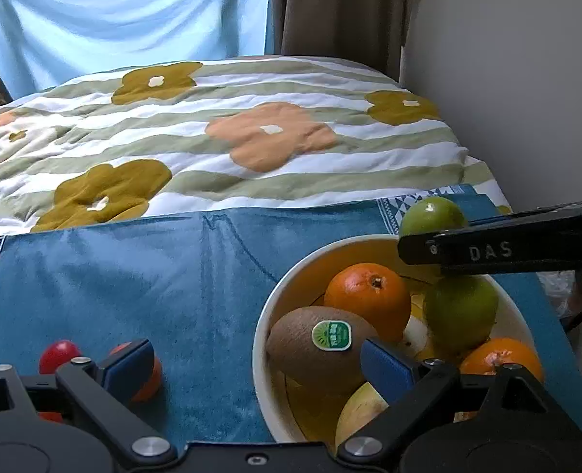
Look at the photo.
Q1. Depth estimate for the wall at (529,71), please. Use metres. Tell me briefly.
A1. Maybe 0.694 metres.

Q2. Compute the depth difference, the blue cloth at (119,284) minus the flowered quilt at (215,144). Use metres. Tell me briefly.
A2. Looks like -0.476 metres.

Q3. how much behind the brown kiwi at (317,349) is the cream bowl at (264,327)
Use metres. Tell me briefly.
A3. 0.031 metres, approximately.

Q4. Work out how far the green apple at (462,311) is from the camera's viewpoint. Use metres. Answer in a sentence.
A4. I'd estimate 0.211 metres.

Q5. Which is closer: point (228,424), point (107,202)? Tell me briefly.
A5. point (228,424)

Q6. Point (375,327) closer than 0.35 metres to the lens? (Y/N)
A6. Y

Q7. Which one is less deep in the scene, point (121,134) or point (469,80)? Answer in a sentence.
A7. Point (121,134) is nearer the lens.

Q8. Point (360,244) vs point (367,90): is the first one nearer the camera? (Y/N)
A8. Y

